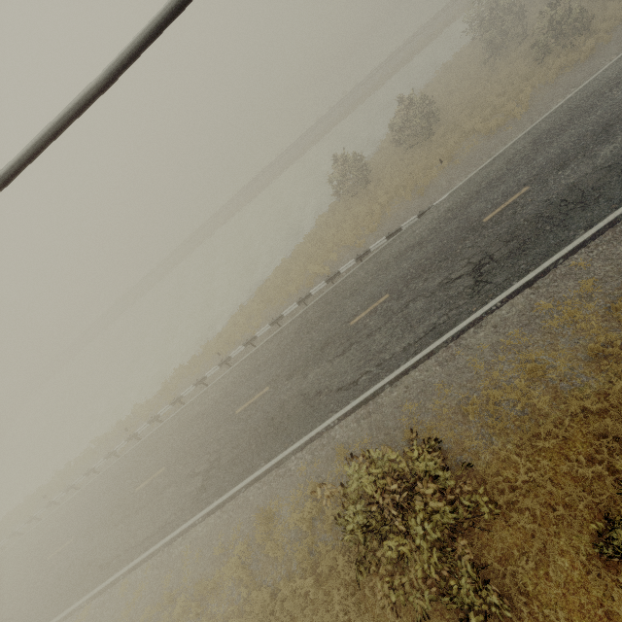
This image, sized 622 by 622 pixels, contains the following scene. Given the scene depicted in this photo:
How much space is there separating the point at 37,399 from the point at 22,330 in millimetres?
19144

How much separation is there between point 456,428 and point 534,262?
6.60 meters

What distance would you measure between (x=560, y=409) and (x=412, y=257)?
341 inches

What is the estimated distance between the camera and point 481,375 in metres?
10.1

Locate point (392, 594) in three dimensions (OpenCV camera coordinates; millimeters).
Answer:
(1610, 5622, 6172)

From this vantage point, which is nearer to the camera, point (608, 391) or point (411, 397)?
point (608, 391)

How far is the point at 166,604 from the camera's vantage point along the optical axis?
1156 cm

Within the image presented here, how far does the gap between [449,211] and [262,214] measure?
24.4m

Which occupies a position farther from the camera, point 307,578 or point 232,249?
point 232,249

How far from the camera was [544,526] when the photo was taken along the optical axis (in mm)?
7367

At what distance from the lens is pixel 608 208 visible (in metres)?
10.7

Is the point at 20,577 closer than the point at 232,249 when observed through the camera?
Yes

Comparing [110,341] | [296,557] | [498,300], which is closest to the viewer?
[296,557]

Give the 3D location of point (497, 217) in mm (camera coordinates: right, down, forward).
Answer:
(7999, -4031, 13367)

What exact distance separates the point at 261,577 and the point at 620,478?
1062 centimetres

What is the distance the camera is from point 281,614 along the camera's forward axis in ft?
29.8

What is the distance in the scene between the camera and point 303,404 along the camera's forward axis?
13.5 metres

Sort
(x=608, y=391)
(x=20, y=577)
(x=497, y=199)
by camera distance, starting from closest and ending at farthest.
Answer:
(x=608, y=391), (x=497, y=199), (x=20, y=577)

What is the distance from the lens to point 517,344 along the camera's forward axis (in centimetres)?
1002

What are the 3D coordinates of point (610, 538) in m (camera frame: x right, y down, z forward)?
(5.72, 4.35, 5.94)

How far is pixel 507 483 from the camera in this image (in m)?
7.98

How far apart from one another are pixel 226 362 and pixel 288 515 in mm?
9729
